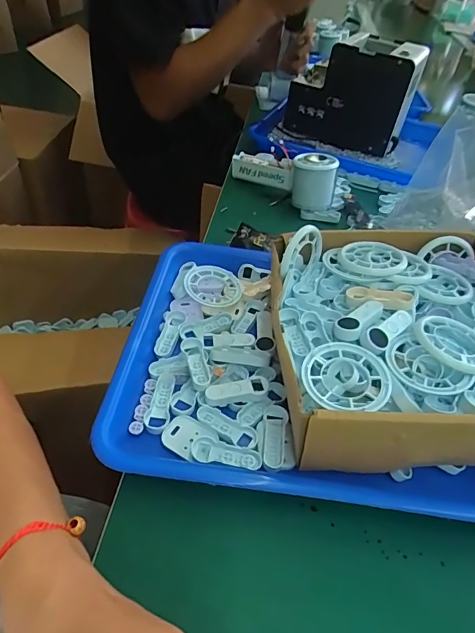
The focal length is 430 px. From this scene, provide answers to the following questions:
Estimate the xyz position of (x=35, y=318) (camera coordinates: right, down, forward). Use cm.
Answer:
(-40.7, 0.5, 85.8)

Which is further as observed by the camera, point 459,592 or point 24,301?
point 24,301

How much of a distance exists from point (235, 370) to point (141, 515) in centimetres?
13.0

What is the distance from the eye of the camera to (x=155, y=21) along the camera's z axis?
0.582 m

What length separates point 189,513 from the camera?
0.969 feet

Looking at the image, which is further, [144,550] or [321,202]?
[321,202]

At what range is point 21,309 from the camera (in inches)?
32.99

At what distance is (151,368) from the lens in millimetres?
353

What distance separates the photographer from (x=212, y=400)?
32.8 cm

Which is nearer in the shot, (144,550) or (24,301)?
(144,550)

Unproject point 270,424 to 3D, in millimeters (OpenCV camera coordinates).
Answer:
(25, 83, 328)

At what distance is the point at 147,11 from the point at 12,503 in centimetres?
62.0

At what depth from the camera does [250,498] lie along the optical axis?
0.299 metres

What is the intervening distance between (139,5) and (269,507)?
64.5cm

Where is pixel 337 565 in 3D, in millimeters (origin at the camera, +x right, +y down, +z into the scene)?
(66, 164, 281)

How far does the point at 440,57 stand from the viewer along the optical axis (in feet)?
5.837

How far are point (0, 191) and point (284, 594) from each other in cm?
131.0

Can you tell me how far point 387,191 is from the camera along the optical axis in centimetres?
61.4

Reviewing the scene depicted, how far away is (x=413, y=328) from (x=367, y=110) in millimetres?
497

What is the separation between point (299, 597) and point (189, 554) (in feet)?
0.254

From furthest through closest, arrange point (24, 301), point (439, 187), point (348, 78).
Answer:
1. point (24, 301)
2. point (348, 78)
3. point (439, 187)

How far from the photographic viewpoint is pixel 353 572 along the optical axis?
0.911 ft

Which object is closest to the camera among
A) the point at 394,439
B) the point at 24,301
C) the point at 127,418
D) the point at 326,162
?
the point at 394,439
